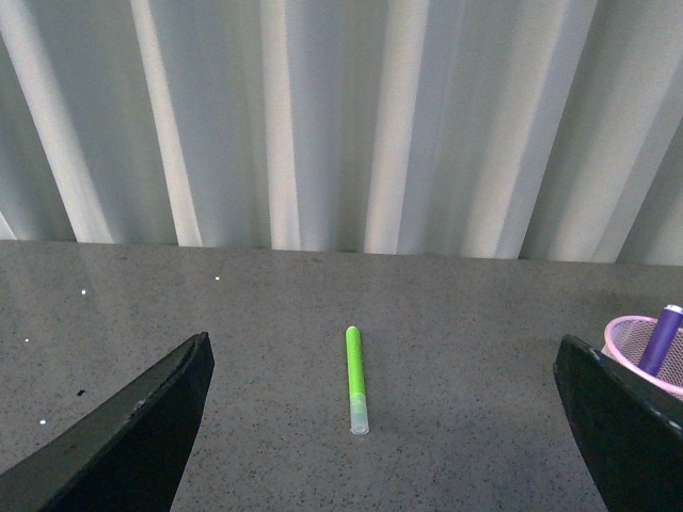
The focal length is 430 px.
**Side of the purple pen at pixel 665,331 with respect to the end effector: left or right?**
Right

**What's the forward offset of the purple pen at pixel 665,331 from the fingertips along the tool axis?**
8.9 inches

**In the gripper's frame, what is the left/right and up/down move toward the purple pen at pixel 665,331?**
11.4 inches right, then 7.1 inches down

